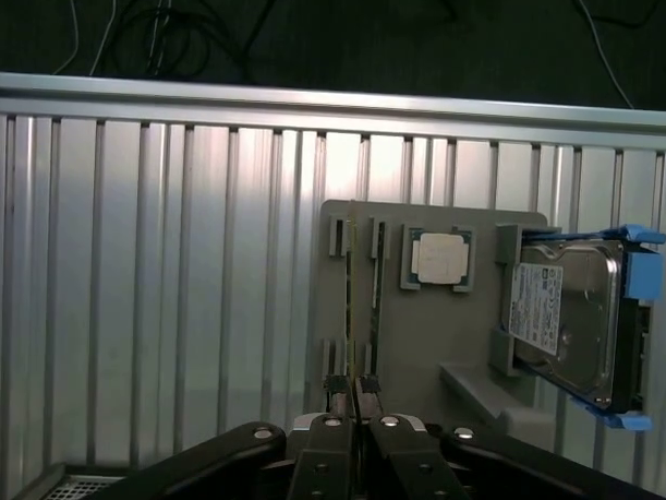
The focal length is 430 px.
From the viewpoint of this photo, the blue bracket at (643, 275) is 24.0 centimetres away.
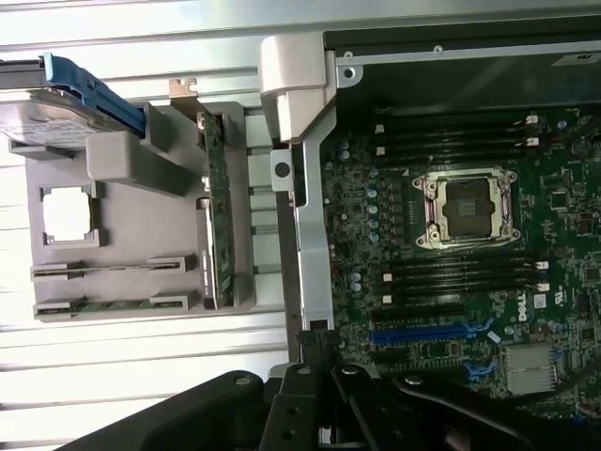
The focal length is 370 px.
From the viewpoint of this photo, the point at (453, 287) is 35.5 centimetres away.
